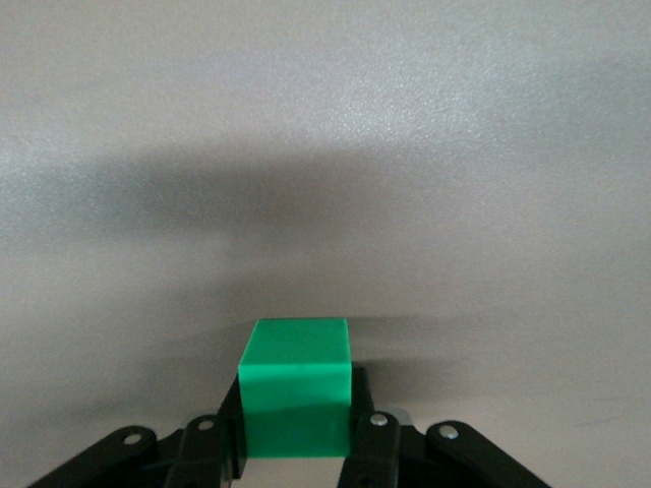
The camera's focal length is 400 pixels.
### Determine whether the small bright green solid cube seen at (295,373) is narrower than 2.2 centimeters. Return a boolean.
false

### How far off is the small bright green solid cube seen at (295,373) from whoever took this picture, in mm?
about 122 millimeters

